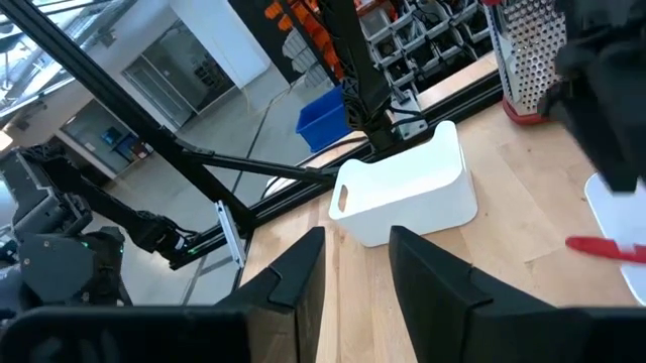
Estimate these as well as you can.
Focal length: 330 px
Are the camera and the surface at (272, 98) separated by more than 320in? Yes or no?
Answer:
no
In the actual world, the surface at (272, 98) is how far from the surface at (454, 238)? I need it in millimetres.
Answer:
4930mm
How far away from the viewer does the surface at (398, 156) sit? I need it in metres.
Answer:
0.528m
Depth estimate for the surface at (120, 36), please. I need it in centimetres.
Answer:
484.7cm
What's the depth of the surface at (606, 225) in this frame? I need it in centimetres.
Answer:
25.4cm
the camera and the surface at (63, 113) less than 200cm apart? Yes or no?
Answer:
no
